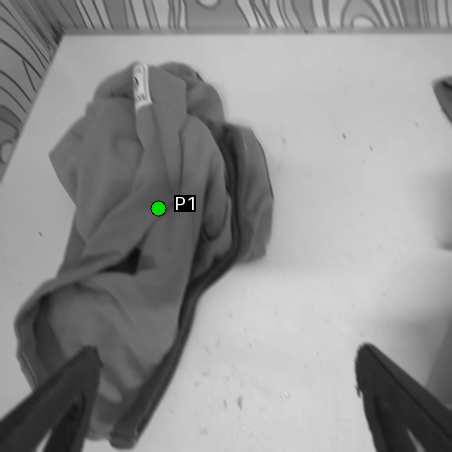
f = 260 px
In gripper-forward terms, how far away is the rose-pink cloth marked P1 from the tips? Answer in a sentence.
Measured along the approach axis, the fingertips are short of the rose-pink cloth marked P1 by 14.1 cm.

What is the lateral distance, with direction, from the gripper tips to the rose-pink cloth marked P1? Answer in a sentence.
Centering the tool tip on the rose-pink cloth marked P1 calls for a sideways translation of 5.5 cm to the left.

